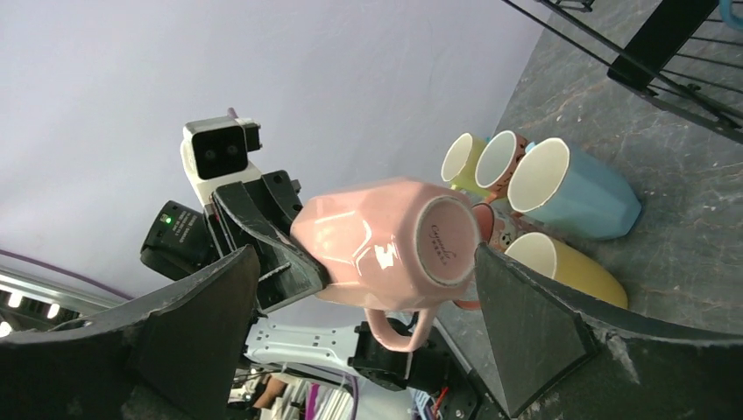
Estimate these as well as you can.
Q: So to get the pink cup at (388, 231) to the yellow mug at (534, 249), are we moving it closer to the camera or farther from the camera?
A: farther
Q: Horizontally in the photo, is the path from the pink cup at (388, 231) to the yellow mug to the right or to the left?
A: right
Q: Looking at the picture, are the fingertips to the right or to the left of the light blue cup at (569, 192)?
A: left
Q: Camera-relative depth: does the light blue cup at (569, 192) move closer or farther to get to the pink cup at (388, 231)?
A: closer
